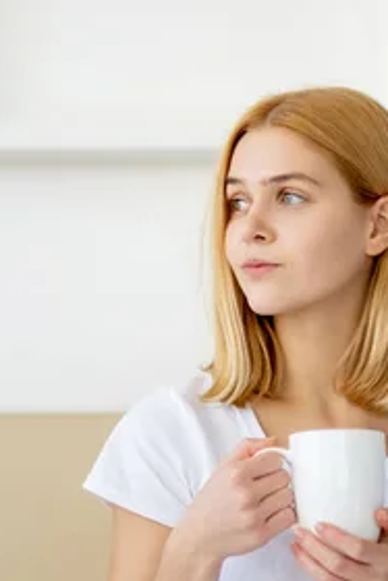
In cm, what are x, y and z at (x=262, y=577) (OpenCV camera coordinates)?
(6, 25, 137)

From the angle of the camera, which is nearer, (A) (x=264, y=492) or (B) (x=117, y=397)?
(A) (x=264, y=492)

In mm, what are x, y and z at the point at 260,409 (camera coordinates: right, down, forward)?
(63, 113, 1476)

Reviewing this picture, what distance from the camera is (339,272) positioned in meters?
1.45

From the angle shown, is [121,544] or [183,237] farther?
[183,237]

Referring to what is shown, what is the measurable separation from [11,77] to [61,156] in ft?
0.52

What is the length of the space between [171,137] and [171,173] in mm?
92

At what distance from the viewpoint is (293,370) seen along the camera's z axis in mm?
1496

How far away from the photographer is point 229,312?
149 cm

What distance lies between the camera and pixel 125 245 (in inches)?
85.5

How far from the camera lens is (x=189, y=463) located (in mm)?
1423

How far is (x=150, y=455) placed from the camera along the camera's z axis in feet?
4.67

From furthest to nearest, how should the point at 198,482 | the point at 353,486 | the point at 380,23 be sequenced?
1. the point at 380,23
2. the point at 198,482
3. the point at 353,486

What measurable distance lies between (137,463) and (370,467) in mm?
287

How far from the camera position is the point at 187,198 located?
85.8 inches

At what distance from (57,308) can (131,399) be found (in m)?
0.16

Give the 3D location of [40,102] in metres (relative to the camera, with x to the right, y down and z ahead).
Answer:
(-0.22, -0.26, 2.20)

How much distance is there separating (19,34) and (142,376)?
0.52m

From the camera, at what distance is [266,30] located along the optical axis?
87.0 inches

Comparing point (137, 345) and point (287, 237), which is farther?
point (137, 345)

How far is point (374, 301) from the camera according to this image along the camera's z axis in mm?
1492

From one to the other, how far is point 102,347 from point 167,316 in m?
0.10

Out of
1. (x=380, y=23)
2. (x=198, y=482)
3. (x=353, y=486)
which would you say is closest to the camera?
(x=353, y=486)
